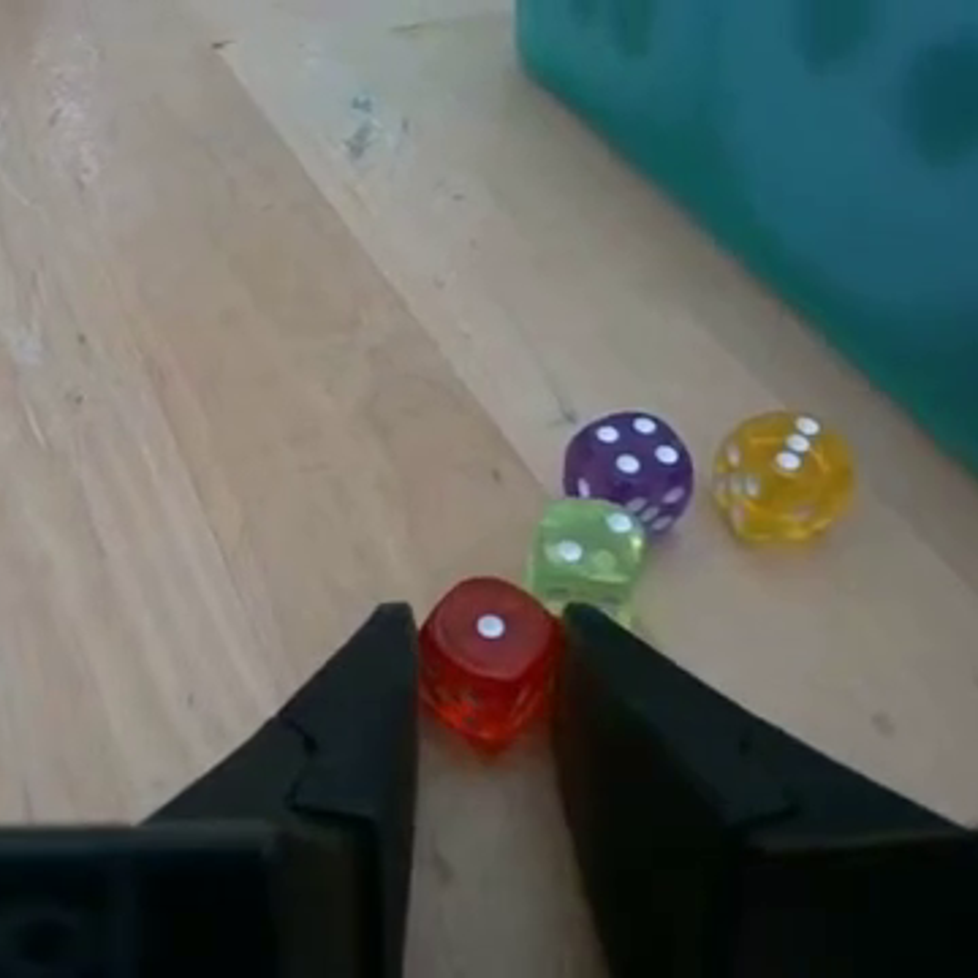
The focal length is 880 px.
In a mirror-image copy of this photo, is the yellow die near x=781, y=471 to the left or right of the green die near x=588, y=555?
left
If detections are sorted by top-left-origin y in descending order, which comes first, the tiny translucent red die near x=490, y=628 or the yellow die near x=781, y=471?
the tiny translucent red die
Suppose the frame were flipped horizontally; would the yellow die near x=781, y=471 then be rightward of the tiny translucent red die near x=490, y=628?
no
